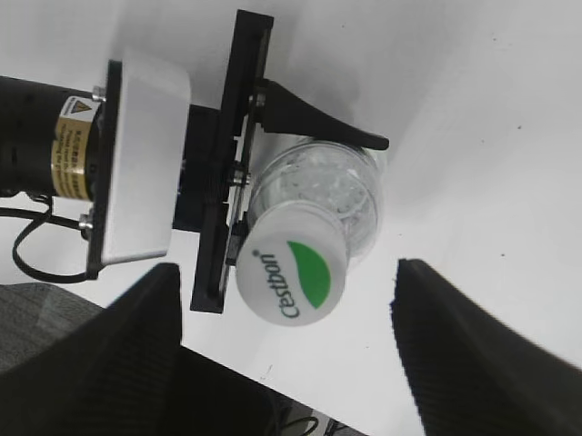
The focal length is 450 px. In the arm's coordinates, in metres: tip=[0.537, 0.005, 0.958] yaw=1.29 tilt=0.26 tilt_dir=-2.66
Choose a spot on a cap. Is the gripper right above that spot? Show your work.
Cap: pixel (293, 273)
Spot straight below the gripper: (292, 285)
Offset right in the picture: about 0.000 m
Offset up in the picture: about 0.003 m
Picture right, in the arm's axes = (cos(yaw), sin(yaw)) = (cos(1.29), sin(1.29)) = (0.277, 0.961)
Picture up, in the arm's axes = (-sin(yaw), cos(yaw)) = (-0.961, 0.277)
Move = offset right * picture right + offset up * picture up = 0.000 * (0.277, 0.961) + 0.003 * (-0.961, 0.277) = (-0.003, 0.001) m
Goal = tip + move = (0.537, 0.005) + (-0.003, 0.001) = (0.534, 0.006) m
Distance to move = sqrt((-0.003)^2 + 0.001^2) = 0.003 m
Lined up (within 0.02 m)? 0.003 < 0.02, so yes
